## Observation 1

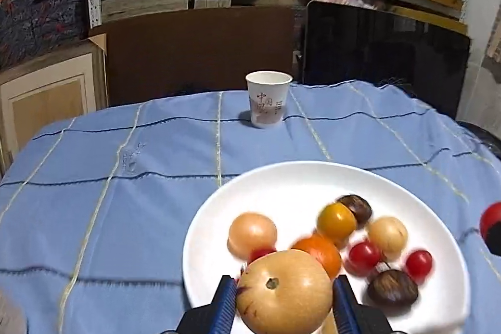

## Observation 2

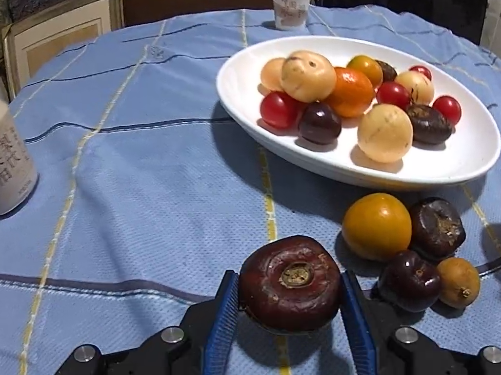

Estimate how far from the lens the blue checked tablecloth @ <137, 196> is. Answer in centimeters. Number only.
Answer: 18.4
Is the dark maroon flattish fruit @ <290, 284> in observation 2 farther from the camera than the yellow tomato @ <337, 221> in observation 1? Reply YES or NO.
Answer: NO
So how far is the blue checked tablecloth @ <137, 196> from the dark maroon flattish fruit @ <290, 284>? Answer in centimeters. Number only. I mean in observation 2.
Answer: 13.1
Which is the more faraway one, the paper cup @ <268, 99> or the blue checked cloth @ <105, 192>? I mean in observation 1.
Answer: paper cup
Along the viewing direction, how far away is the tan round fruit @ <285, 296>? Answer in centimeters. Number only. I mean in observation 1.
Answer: 11.1
